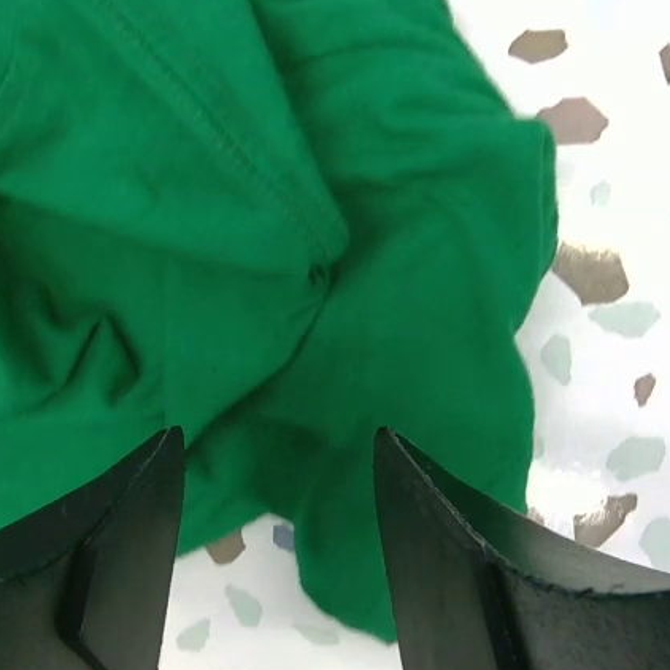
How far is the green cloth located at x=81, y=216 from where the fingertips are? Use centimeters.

The gap is 7.8 centimeters.

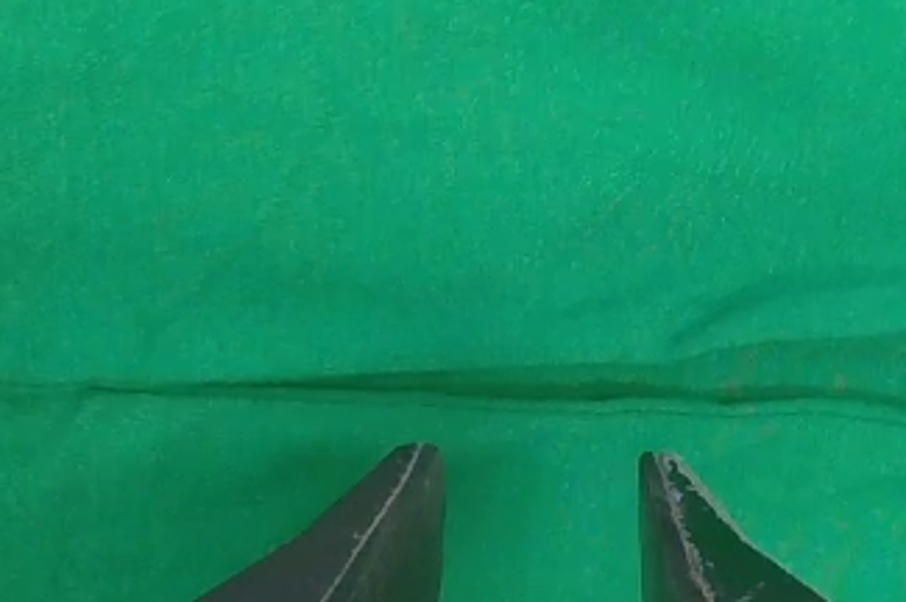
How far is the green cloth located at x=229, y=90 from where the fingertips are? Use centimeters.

The gap is 7.5 centimeters.

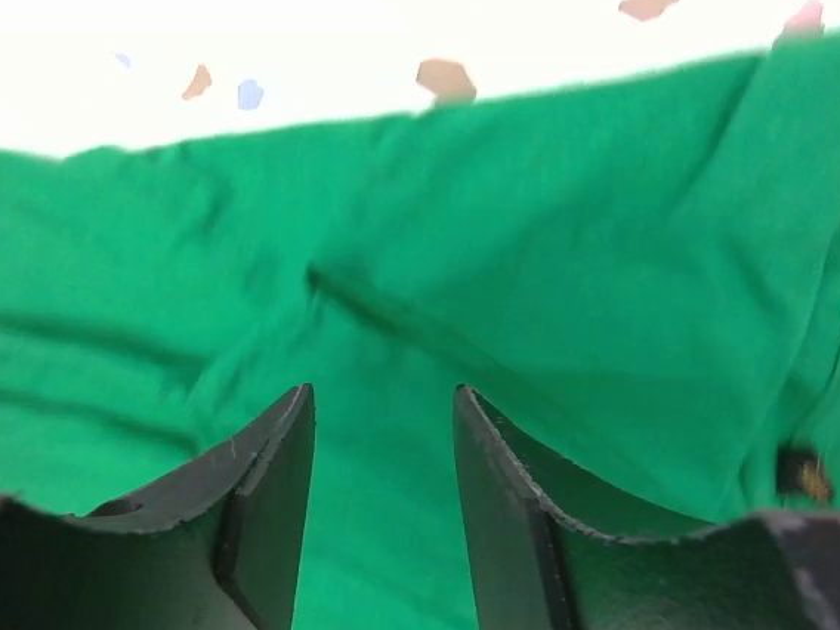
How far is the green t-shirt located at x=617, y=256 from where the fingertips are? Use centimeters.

The gap is 8.2 centimeters.

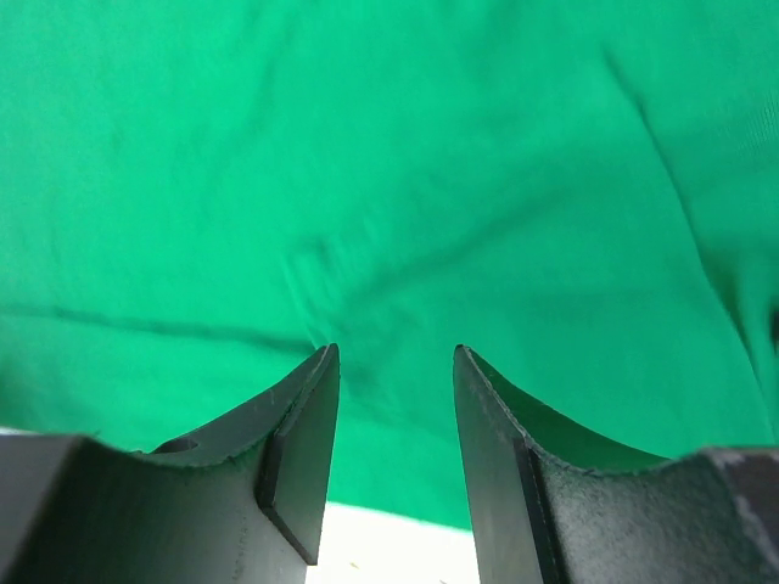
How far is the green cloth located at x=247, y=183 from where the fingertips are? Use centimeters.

The gap is 15.6 centimeters.

